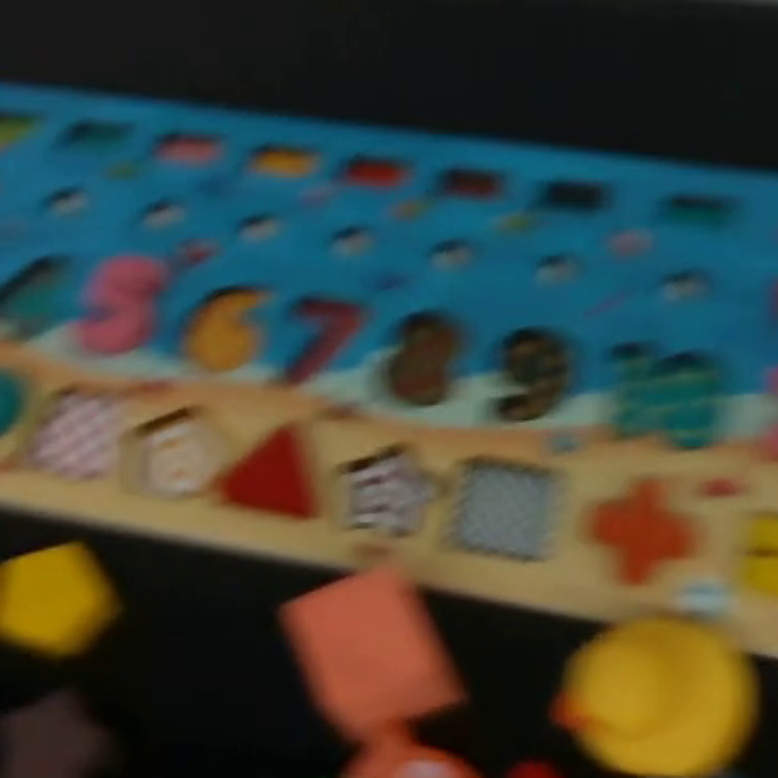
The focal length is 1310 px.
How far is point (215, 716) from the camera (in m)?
0.379
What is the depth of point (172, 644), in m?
0.390
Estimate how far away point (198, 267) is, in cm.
44.5
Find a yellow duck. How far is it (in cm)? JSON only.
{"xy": [659, 692], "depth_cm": 34.6}
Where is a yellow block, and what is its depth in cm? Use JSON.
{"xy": [53, 603], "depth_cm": 39.8}
